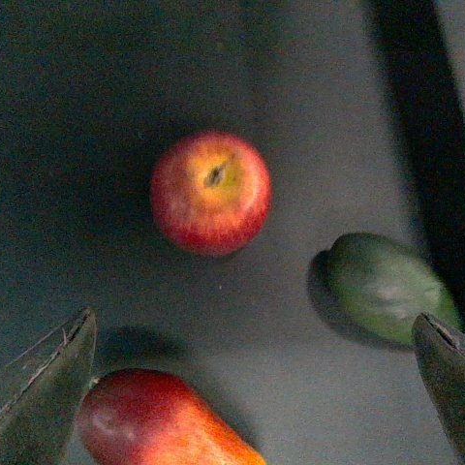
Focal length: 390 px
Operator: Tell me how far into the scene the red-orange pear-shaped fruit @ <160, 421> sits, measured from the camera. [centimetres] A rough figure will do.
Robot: 20 cm
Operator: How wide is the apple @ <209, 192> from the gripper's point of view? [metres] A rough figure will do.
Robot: 0.07 m
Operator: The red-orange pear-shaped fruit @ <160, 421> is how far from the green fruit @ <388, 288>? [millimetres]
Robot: 152 mm
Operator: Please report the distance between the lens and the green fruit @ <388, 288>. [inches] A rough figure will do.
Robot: 9 in
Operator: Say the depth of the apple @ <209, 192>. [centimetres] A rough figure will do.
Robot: 22 cm
